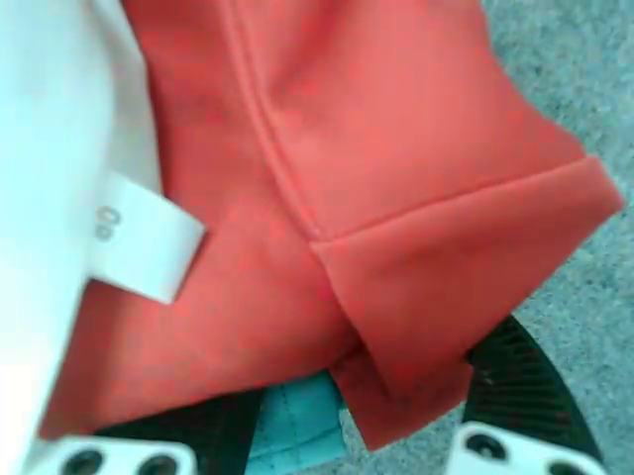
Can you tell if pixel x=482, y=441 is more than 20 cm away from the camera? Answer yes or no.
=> no
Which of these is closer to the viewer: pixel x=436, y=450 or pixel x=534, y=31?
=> Of pixel x=436, y=450 and pixel x=534, y=31, the lower depth value goes to pixel x=534, y=31.
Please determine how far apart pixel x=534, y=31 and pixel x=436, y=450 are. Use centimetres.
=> The distance of pixel x=534, y=31 from pixel x=436, y=450 is about 12.4 cm.
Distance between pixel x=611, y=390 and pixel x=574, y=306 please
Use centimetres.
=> A straight line from pixel x=611, y=390 to pixel x=574, y=306 would be 3.3 cm long.
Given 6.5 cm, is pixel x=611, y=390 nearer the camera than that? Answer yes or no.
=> no
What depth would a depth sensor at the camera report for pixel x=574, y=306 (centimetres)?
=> Relative to the camera, pixel x=574, y=306 sits at a depth of 13.3 cm.
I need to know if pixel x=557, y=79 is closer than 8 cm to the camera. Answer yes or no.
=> no
